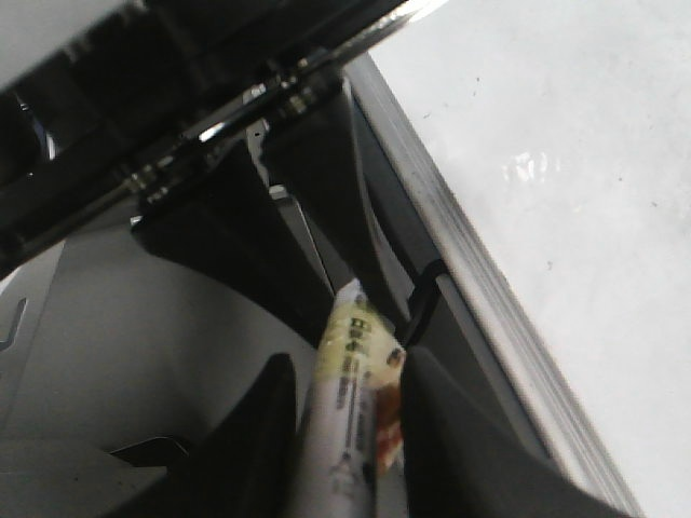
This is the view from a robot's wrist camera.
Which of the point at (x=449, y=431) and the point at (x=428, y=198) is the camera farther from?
point at (x=428, y=198)

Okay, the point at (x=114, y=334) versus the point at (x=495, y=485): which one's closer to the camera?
point at (x=495, y=485)

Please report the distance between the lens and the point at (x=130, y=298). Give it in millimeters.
1285

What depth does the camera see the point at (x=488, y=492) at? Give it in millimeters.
65

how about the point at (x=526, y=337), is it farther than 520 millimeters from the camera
no

